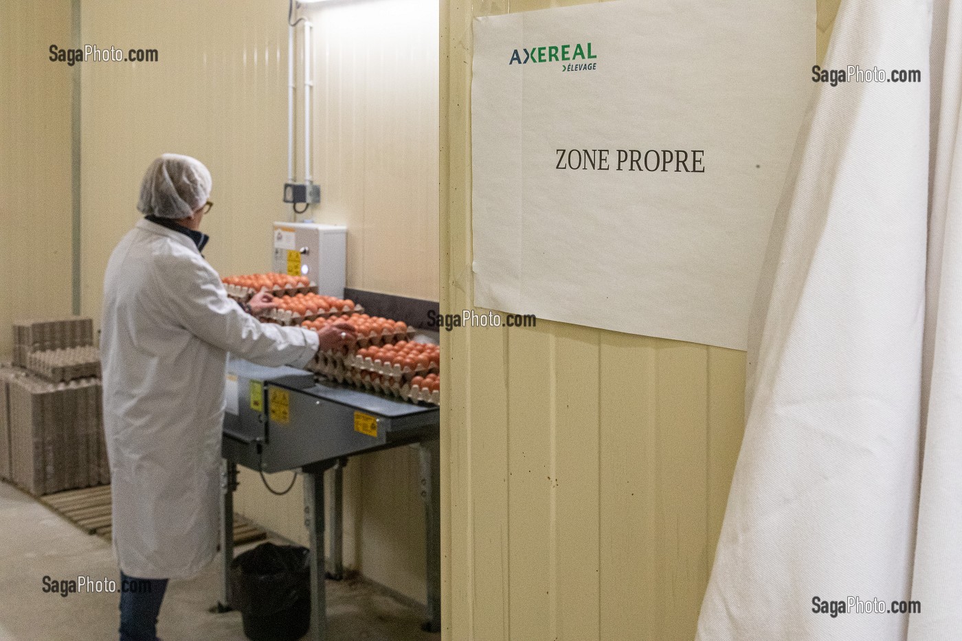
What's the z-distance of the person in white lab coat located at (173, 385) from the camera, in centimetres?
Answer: 488.8
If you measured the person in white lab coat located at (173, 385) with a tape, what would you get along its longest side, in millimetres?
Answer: 1600
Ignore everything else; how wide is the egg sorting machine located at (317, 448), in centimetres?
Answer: 113.9
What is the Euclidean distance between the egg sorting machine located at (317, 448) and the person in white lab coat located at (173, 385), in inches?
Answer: 20.5
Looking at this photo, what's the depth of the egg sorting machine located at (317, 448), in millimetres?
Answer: 4866
